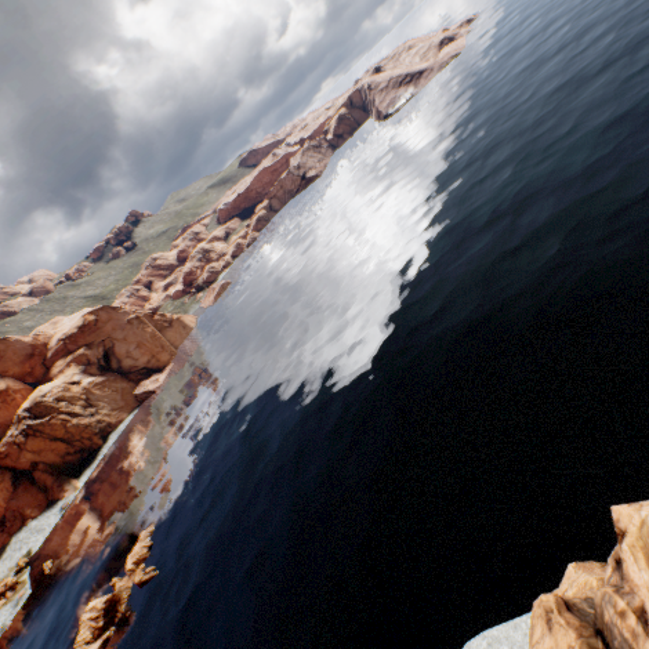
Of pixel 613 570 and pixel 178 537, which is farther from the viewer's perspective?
pixel 178 537

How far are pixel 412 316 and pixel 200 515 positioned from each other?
101 ft

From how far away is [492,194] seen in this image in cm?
5177

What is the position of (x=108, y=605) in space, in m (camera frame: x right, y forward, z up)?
(-21.28, 45.55, -28.11)

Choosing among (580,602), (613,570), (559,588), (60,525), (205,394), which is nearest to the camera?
(613,570)

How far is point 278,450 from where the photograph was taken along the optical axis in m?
45.9

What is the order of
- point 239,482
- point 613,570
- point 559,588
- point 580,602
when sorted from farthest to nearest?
point 239,482, point 559,588, point 580,602, point 613,570

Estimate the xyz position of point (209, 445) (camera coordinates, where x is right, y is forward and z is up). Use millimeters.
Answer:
(-14734, 59034, -15875)

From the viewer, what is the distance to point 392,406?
37.4m

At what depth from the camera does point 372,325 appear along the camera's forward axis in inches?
1981

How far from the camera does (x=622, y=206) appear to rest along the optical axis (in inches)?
1344

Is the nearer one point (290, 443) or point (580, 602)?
point (580, 602)

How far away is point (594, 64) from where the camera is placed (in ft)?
186

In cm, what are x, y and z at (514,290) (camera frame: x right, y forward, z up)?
(1637, 3650, 288)

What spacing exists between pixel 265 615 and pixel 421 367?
2233cm

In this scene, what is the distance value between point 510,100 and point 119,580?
279 feet

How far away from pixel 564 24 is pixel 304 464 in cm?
8907

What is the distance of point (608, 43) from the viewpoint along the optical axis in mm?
58372

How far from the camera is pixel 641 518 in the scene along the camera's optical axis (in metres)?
8.81

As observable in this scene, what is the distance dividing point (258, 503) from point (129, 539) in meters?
25.0

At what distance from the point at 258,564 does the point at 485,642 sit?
826 inches

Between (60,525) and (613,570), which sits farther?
(60,525)

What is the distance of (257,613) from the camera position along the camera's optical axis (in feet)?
105
